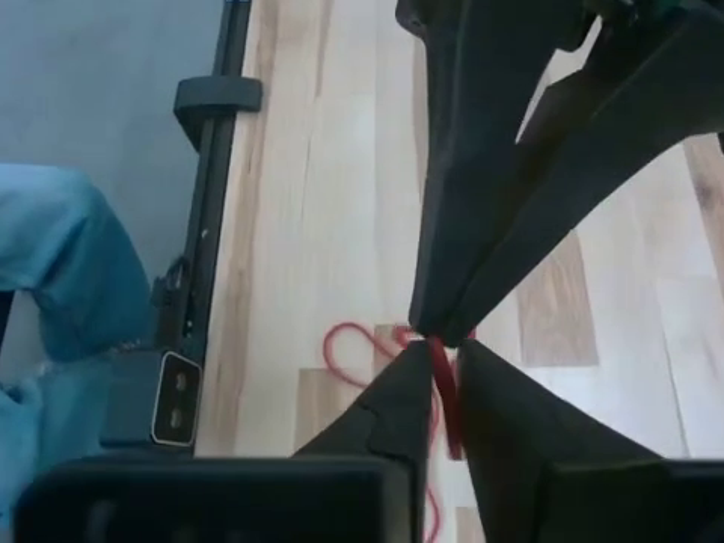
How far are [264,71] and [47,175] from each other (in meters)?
0.447

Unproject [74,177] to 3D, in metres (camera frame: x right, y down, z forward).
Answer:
(-0.382, -0.126, 0.685)

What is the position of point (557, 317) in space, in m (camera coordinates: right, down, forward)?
(0.119, 0.028, 0.292)

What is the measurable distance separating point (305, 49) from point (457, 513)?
0.333m

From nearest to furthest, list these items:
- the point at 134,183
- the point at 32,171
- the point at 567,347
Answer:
the point at 567,347 < the point at 32,171 < the point at 134,183

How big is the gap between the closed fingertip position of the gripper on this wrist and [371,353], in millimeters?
183

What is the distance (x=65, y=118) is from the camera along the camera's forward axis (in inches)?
52.93

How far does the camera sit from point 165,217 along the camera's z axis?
121.4 cm

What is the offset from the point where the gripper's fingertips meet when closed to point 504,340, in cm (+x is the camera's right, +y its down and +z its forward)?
(6.6, 2.1, 18.0)

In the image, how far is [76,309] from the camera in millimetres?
754

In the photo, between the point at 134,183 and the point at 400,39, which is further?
the point at 134,183

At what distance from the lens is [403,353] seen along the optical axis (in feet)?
0.315

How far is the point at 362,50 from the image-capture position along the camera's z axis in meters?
0.374

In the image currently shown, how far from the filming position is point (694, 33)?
0.241 ft

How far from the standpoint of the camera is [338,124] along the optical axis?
1.144 feet

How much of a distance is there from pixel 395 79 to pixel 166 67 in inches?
49.28

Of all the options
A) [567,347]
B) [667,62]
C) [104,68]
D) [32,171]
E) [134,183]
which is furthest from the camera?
[104,68]

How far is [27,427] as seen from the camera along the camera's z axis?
21.60 inches

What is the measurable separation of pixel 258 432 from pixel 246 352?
0.046m

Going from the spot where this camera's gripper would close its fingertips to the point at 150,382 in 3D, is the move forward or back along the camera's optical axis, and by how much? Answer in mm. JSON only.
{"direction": "forward", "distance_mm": 125}

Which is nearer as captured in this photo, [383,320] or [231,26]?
[383,320]

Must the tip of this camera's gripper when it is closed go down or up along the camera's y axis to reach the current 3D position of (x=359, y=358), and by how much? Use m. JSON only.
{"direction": "down", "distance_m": 0.031}

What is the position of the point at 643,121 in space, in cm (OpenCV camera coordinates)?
(5.0, -2.7, 8.4)

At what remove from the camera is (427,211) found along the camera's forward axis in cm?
10.1

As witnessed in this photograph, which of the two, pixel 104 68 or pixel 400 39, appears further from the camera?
pixel 104 68

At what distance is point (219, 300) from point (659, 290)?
0.896ft

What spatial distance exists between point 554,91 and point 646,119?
2.7cm
